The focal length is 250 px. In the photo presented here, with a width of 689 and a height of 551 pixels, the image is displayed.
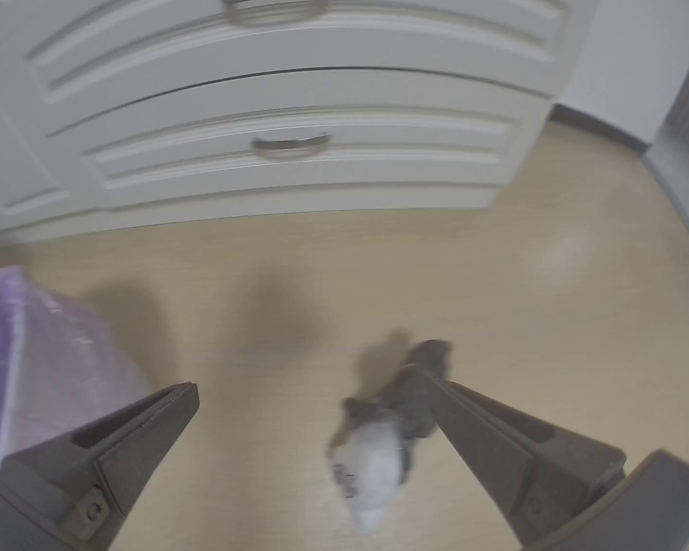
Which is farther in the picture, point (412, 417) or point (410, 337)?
point (410, 337)

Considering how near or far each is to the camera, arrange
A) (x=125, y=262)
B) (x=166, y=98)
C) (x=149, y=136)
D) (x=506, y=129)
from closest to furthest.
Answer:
(x=166, y=98)
(x=149, y=136)
(x=506, y=129)
(x=125, y=262)

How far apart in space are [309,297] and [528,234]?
48.0cm

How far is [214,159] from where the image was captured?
12.48 inches

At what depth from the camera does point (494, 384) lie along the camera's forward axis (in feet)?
1.078

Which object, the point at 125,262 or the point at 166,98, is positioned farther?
the point at 125,262

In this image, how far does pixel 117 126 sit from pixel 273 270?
32.9 centimetres

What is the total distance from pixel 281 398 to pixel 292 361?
0.174 feet

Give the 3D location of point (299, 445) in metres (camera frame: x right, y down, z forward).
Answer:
(-0.050, 0.211, 0.275)

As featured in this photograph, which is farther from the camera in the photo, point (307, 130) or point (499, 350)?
point (499, 350)

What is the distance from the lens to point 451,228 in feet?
1.536

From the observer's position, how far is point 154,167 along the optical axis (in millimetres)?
303

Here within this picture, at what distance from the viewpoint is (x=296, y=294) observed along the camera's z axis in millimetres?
383

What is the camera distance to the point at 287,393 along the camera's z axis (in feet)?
1.023

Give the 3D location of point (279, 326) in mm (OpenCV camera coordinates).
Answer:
(-94, 76, 359)

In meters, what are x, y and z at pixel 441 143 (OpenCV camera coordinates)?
(0.149, -0.192, 0.339)

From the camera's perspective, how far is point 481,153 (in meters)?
0.358

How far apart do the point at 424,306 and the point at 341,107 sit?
30.6 centimetres

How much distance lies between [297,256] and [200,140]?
0.236m

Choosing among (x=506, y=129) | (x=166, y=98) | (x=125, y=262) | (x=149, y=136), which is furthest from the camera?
(x=125, y=262)

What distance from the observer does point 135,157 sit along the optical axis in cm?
27.4

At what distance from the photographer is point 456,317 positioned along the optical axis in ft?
1.243

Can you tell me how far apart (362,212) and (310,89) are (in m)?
0.252
